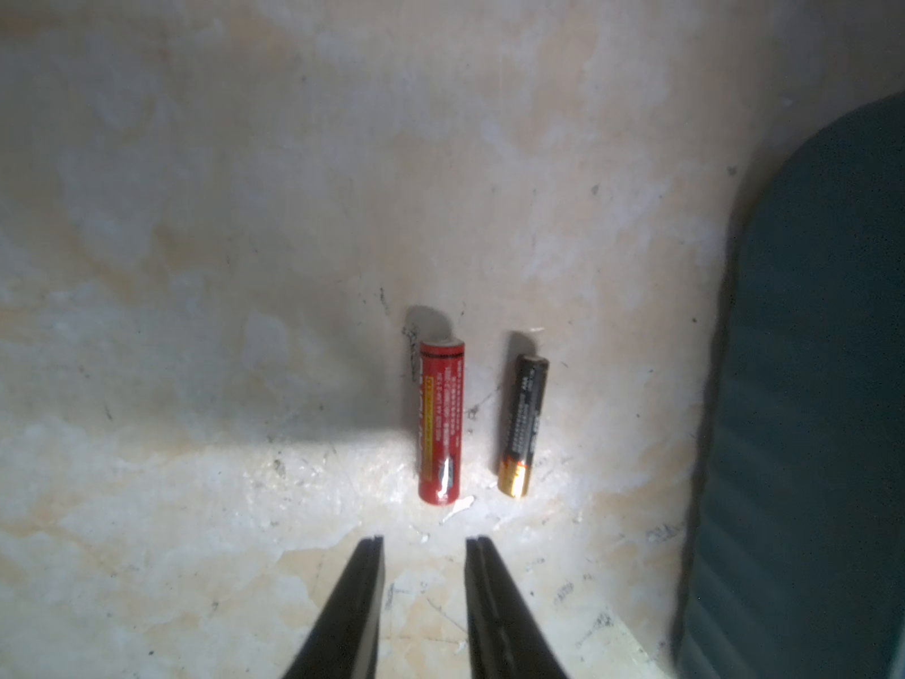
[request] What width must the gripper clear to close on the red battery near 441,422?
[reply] I'd estimate 1.2 centimeters.
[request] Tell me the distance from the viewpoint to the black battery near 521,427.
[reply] Estimated at 11.7 centimeters.
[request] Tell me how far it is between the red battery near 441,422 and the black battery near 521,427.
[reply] That's roughly 2.6 centimeters.
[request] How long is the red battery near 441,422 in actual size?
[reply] I'd guess 4.7 centimeters.
